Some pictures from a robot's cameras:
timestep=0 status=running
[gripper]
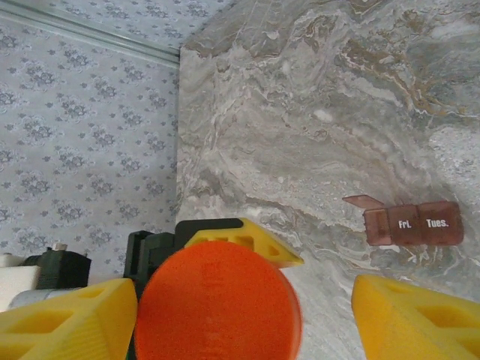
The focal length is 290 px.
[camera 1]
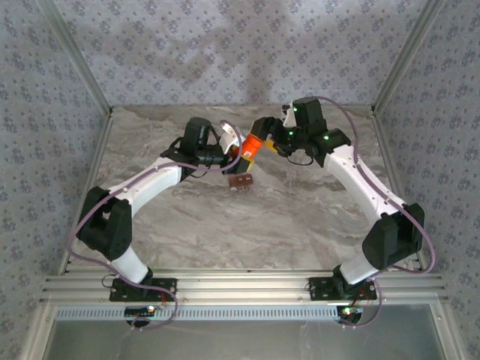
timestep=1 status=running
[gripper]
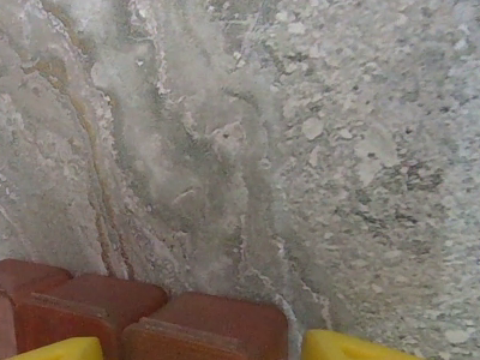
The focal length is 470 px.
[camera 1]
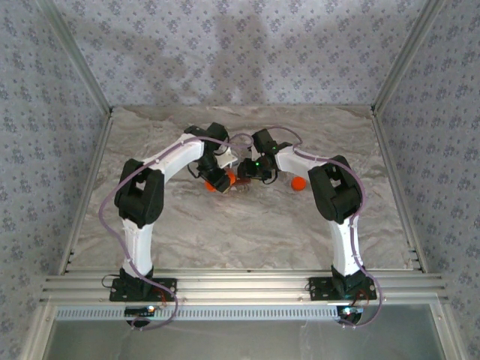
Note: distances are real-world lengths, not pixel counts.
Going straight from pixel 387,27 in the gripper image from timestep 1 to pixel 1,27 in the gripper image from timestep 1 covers 0.095 metres.
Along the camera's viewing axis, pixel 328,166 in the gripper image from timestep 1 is 0.092 metres out.
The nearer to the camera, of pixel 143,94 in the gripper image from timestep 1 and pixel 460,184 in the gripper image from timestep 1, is pixel 460,184 in the gripper image from timestep 1.
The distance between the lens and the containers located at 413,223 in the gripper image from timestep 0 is 0.277 metres.
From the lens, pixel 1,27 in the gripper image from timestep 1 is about 0.117 metres away.
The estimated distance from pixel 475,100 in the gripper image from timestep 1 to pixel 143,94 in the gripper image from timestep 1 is 0.065 metres.
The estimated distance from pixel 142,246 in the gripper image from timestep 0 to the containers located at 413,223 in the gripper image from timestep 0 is 0.245 metres.
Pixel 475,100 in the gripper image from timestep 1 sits 0.081 metres from the camera.
